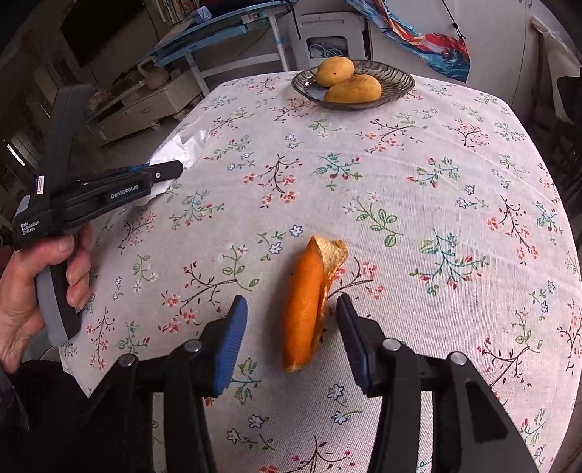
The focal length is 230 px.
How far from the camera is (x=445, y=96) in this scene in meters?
0.209

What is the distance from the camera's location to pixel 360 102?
20.2cm

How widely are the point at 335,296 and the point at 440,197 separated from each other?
10.7 cm

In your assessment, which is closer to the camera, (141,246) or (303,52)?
(141,246)

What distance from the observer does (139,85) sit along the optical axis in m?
1.060

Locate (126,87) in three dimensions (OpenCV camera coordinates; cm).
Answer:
(-122.5, -112.4, 112.8)

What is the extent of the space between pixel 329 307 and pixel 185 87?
1.627 m

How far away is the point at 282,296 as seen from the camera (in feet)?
0.440

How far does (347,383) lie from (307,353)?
1.10 inches

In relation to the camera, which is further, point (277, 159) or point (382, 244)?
point (277, 159)

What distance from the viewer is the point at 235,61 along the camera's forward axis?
3.368 feet

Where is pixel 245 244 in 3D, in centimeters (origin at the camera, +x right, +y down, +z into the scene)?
(-3.1, 0.5, 15.9)

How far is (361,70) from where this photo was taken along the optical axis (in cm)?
26.0

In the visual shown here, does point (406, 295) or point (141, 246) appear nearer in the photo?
point (406, 295)

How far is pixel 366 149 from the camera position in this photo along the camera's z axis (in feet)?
0.601

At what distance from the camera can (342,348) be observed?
0.110m

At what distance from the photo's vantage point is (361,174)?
0.169 metres

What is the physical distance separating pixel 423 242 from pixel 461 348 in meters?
0.070

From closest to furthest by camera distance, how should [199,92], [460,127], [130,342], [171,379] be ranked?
[171,379] < [130,342] < [460,127] < [199,92]

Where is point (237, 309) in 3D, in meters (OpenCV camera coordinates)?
(-0.025, 0.034, 0.104)

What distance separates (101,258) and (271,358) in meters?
0.214

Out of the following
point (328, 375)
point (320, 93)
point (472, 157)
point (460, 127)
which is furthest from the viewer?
point (320, 93)

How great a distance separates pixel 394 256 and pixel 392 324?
0.136 ft
